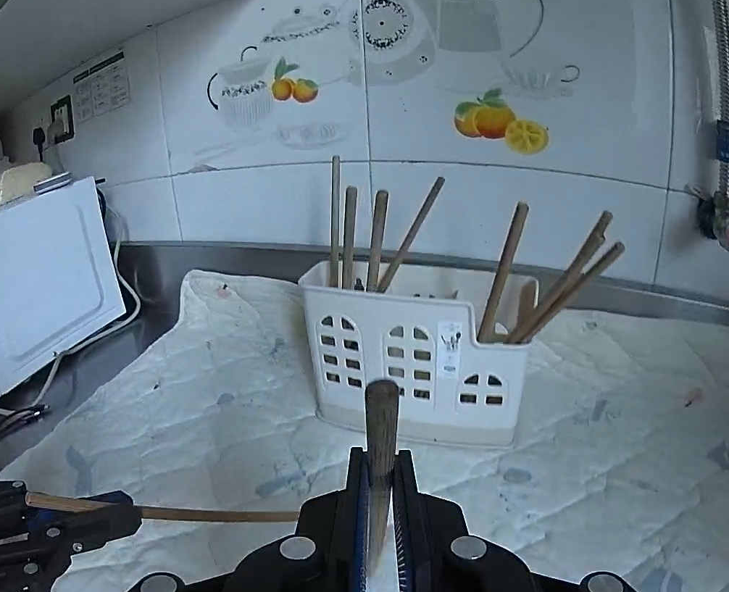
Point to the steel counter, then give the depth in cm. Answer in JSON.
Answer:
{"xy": [86, 380], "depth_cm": 54.5}

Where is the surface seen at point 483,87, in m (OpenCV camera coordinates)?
(0.122, -0.222, 0.421)

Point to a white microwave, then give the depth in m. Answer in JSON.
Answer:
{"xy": [21, 285], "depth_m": 0.501}

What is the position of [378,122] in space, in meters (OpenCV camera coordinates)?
(0.015, -0.198, 0.482)

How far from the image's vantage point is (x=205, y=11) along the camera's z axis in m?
0.498

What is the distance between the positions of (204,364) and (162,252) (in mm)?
260

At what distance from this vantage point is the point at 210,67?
1.747 feet

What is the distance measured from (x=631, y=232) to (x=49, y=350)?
2.578 feet

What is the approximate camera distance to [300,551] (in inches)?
2.86

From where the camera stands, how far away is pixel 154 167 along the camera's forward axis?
2.101ft

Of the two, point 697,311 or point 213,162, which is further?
point 213,162

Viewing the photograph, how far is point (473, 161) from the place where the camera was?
1.503 ft

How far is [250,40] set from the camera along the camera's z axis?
1.622 ft

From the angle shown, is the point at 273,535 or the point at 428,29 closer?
the point at 273,535

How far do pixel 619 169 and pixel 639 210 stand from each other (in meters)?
0.049

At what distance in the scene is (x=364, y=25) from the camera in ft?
1.441

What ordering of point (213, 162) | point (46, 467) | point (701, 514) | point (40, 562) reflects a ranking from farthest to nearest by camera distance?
point (213, 162) > point (46, 467) > point (701, 514) > point (40, 562)

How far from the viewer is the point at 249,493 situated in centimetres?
33.7

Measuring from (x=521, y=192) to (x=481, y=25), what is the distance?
187 mm
